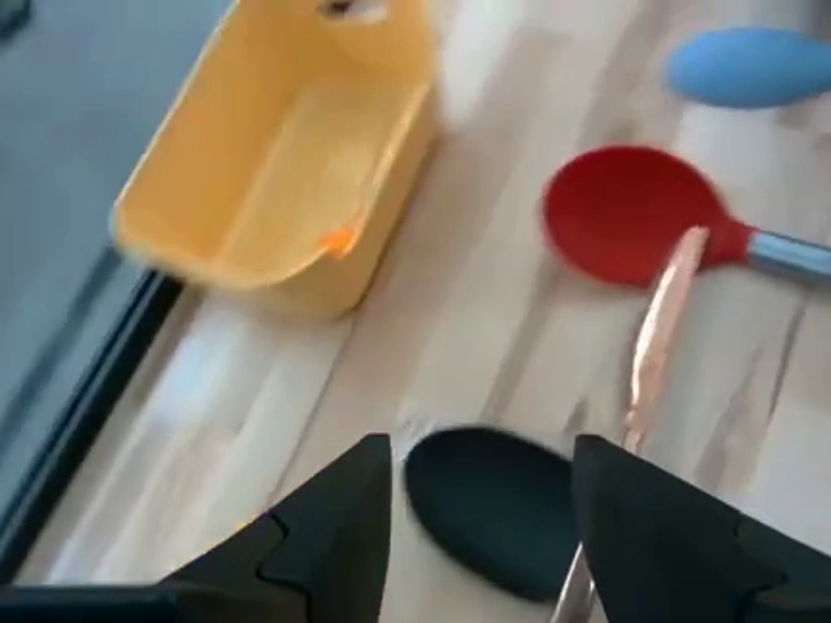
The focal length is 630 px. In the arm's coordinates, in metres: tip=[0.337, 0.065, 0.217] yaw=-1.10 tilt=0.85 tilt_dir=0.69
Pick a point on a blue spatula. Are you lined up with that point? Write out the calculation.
Blue spatula: at (753, 66)
Going straight down, the gripper lands at: (556, 589)
Gap right in the image ≈ 0.139 m
Gap up in the image ≈ 0.275 m
Image right, in the arm's axes = (cos(yaw), sin(yaw)) = (cos(-1.10), sin(-1.10)) = (0.454, -0.891)
Image up, in the arm's axes = (-sin(yaw), cos(yaw)) = (0.891, 0.454)
Move = gap right · image right + gap up · image up = 0.139 · (0.454, -0.891) + 0.275 · (0.891, 0.454) = (0.308, 0.001) m
Target = tip + move = (0.337, 0.065) + (0.308, 0.001) = (0.645, 0.066) m
Length of the move = √(0.308² + 0.001²) = 0.308 m
Lined up (within 0.02 m)? 0.308 ≥ 0.02, so no
